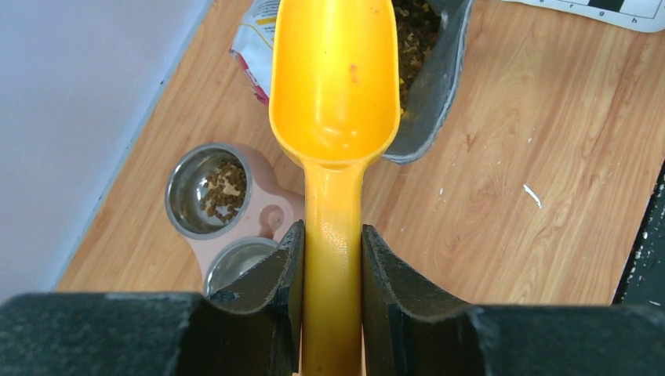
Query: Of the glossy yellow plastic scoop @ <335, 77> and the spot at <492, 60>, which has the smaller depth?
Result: the glossy yellow plastic scoop @ <335, 77>
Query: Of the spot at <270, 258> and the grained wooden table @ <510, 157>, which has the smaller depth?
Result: the spot at <270, 258>
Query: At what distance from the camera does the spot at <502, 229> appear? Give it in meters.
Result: 0.406 meters
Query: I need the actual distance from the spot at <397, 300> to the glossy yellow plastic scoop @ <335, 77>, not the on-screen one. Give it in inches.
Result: 4.8 inches
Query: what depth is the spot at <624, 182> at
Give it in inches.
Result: 15.2 inches
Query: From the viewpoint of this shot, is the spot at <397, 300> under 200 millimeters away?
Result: yes
